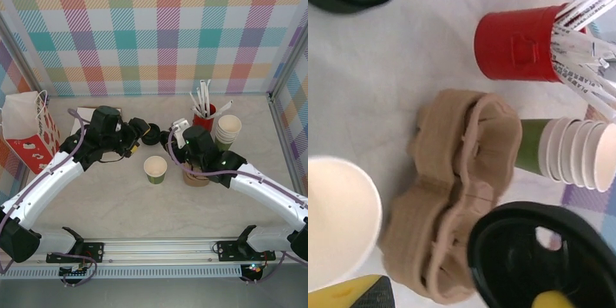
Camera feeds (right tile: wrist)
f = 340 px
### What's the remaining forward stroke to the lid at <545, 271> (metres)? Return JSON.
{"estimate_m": 0.071}

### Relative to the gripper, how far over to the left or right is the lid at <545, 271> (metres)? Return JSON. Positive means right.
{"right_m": 0.021}

